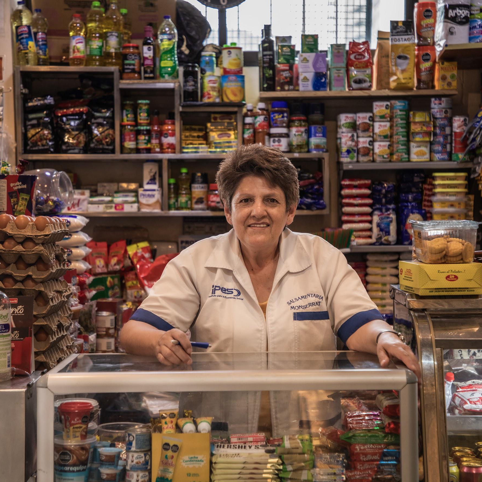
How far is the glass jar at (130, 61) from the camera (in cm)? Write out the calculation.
Edges: (131, 43), (131, 79)
True size ≈ 26.6 cm
Size in the image = 79 − 43 = 36 px
Focal length ≈ 610 px
Distance from the camera = focal length × true size ÷ size in the image = 610 × 26.6 ÷ 36 = 450.7 cm
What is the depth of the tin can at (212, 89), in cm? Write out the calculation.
Edges: (210, 74), (210, 102)
True size ≈ 20.8 cm
Size in the image = 102 − 74 = 28 px
Distance from the camera = focal length × true size ÷ size in the image = 610 × 20.8 ÷ 28 = 453.1 cm
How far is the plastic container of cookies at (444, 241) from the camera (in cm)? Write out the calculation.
Edges: (412, 241), (475, 241)
True size ≈ 20.5 cm
Size in the image = 475 − 412 = 63 px
Distance from the camera = focal length × true size ÷ size in the image = 610 × 20.5 ÷ 63 = 198.5 cm
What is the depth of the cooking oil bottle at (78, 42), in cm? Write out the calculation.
Edges: (77, 13), (78, 66)
True size ≈ 38.5 cm
Size in the image = √((78 − 77)² + (66 − 13)²) = 53 px
Distance from the camera = focal length × true size ÷ size in the image = 610 × 38.5 ÷ 53 = 443.1 cm
